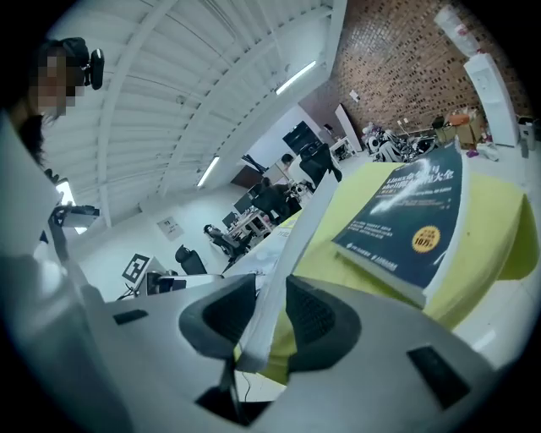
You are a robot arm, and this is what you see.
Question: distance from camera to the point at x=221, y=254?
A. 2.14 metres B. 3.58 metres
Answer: B

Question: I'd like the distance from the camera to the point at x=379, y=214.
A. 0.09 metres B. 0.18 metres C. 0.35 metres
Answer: B

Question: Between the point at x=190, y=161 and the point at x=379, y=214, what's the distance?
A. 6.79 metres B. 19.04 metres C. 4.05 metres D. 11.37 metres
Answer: C

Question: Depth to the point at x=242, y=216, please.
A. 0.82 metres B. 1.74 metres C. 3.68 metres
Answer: C

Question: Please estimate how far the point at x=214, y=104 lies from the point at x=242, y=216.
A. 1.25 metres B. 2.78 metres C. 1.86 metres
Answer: B

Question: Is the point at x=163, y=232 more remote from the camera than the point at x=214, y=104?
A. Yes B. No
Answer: A

